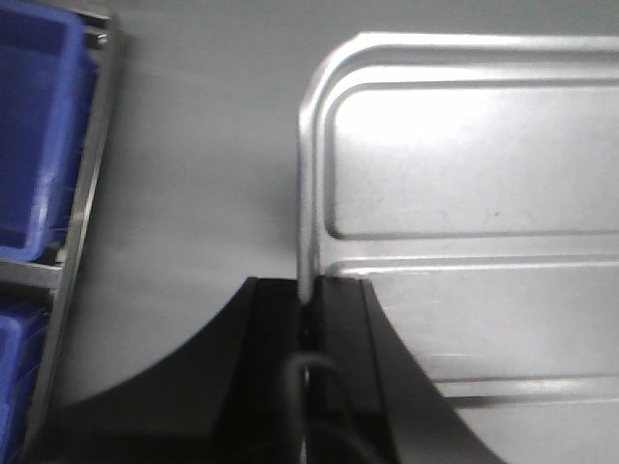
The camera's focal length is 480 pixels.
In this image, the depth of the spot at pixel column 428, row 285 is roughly 5.8 in.
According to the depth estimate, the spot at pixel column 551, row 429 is 5.9 in from the camera.
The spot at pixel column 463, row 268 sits 5.8 in from the camera.
